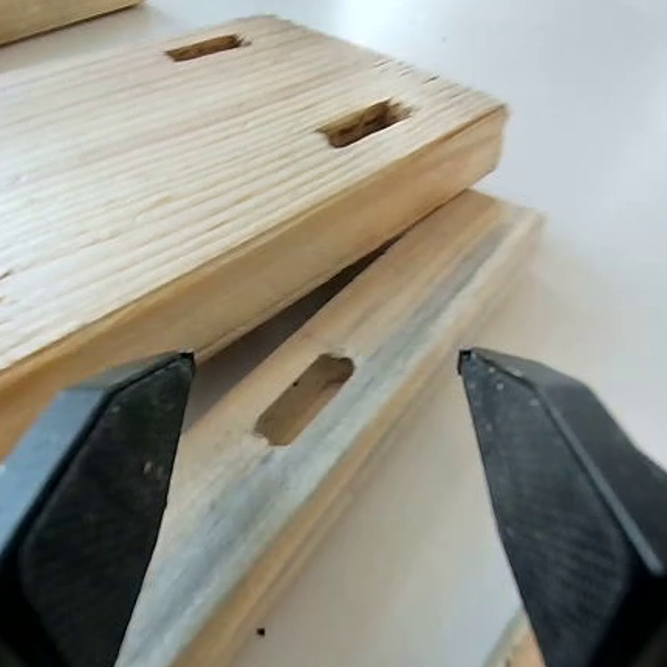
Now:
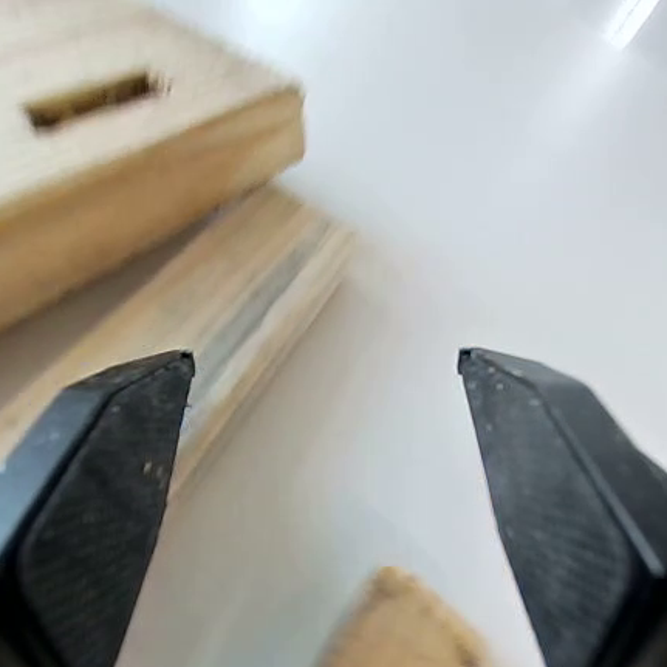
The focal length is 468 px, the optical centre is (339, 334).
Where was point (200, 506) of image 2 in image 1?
[438, 440]
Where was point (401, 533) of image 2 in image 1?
hidden
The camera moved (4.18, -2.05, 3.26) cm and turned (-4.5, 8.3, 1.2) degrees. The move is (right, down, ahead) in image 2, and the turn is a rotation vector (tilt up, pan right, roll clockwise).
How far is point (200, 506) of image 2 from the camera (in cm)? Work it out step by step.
Same point in image 1: (438, 440)
Lens distortion: small
Without the rotation = (438, 440) rotated by (4.5, -8.3, -1.2) degrees = (370, 399)
Disparity in x = 370 - 200 = 170 px
Pixels from centre = 370 - 339 = 31 px
Depth = (focal length * move right - pixels from centre * move ahead) / disparity = (468 * 4.18 - 31 * 3.26) / 170 = (1956.24 - 101.06) / 170 = 1855.18 / 170 = 10.9 cm
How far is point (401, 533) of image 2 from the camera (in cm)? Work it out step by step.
Same point in image 1: hidden, so can't triangulate
Estimated depth ≈ 11.8 cm
